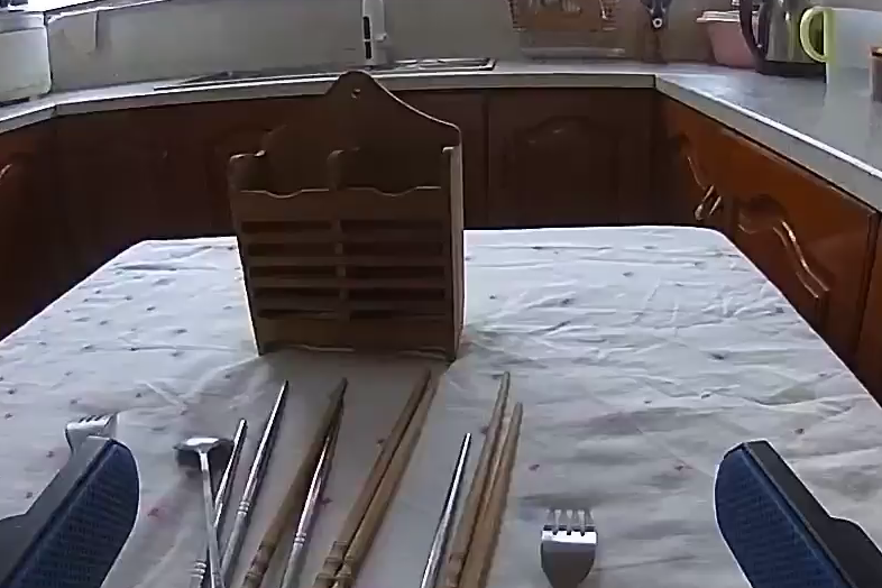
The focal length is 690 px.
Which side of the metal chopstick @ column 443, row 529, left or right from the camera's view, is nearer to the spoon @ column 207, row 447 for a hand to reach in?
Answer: left
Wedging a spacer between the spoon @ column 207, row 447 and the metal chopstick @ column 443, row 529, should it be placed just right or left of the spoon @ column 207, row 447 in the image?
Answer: right
